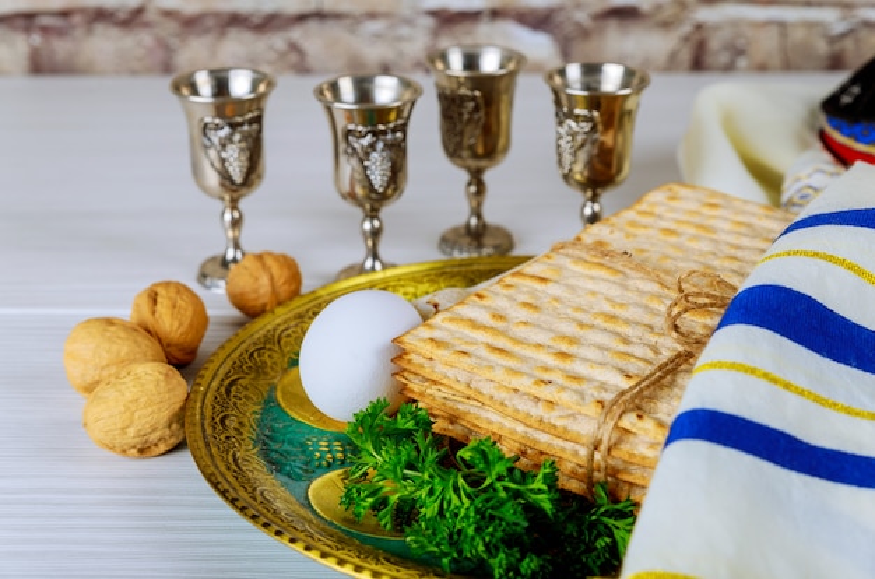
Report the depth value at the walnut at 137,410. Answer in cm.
72.2
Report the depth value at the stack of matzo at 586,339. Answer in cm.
69.7
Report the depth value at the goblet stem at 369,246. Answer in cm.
90.3
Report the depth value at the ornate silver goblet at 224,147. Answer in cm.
86.7
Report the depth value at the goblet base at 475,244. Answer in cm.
95.1
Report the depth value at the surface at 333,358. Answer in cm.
72.9
